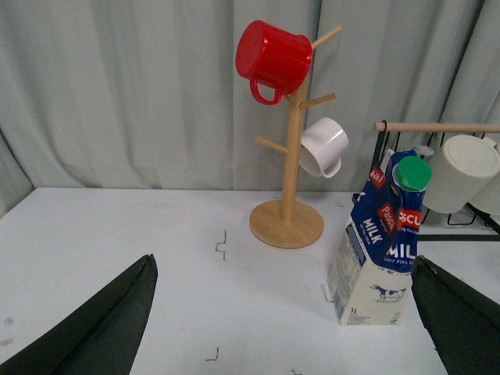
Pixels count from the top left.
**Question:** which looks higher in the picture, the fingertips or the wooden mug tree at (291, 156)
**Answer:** the wooden mug tree at (291, 156)

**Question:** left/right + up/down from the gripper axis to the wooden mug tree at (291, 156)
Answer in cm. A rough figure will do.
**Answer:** 5 right, 11 down

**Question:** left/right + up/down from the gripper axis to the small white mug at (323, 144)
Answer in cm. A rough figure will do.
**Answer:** 10 right, 10 down

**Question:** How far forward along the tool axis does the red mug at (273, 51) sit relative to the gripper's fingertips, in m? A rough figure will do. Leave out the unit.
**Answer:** 0.29

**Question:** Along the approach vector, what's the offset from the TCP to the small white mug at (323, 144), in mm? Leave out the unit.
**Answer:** 351

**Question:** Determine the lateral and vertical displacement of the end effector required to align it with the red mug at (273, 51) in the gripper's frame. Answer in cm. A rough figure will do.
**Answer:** 2 right, 3 up

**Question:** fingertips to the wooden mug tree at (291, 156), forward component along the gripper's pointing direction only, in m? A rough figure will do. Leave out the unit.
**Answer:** 0.34

